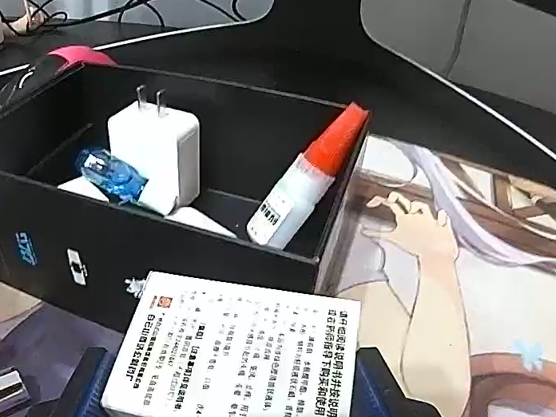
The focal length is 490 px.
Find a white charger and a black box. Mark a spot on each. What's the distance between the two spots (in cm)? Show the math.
White charger: at (159, 138), depth ≈ 24.2 cm
Black box: at (21, 228), depth ≈ 19.2 cm
Difference across the image ≈ 6.9 cm
Depth difference = 24.2 − 19.2 = 5.0 cm
Total distance = √(difference across the image² + depth difference²) = √(6.9² + 5.0²) = 8.5 cm
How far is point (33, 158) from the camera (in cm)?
25.7
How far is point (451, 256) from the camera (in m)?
0.260
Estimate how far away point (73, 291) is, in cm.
20.5
